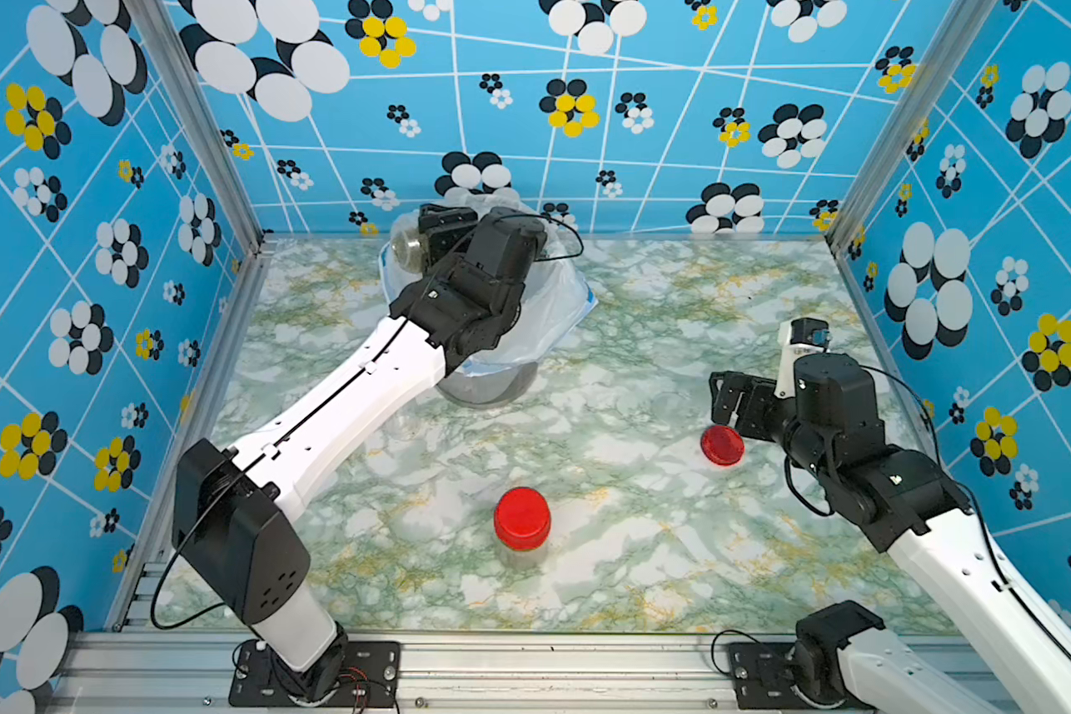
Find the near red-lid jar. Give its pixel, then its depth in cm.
(522, 517), 75.3 cm
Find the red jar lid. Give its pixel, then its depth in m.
(724, 446), 0.929 m
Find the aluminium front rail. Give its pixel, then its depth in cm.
(457, 702), 74.1 cm
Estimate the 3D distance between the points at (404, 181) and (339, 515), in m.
0.605
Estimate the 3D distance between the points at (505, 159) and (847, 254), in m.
0.726
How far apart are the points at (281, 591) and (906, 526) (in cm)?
49.9
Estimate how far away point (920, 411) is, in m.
1.032
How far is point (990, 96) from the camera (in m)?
0.882
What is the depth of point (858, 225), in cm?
120.1
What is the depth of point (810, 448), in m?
0.606
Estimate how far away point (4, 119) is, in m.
0.668
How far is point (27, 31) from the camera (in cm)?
69.6
